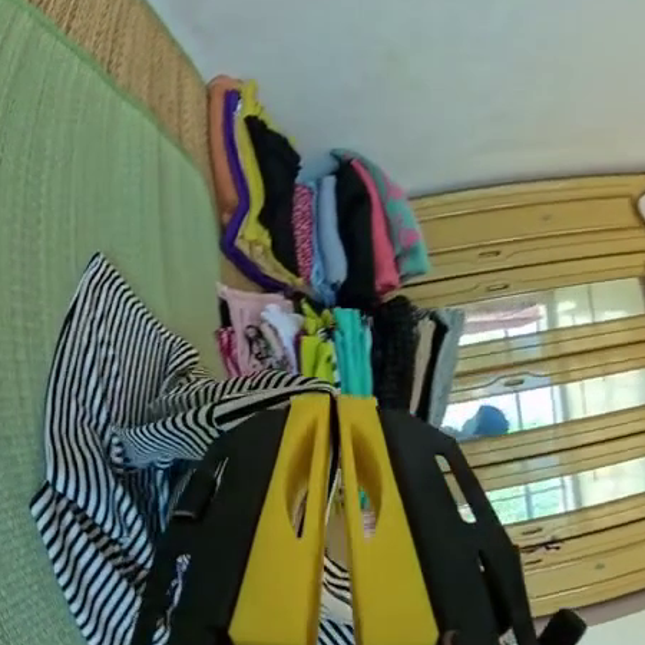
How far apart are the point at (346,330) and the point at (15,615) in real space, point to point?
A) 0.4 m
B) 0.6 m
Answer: B
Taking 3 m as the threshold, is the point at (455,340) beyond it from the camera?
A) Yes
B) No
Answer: B
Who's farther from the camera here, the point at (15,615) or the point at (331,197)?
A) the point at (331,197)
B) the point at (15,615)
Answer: A
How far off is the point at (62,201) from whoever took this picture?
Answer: 0.4 m
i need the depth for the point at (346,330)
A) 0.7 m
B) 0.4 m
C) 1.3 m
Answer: A
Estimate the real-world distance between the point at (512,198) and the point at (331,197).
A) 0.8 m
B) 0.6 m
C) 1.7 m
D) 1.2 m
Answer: A
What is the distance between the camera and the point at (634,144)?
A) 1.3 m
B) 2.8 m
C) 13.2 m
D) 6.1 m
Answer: A
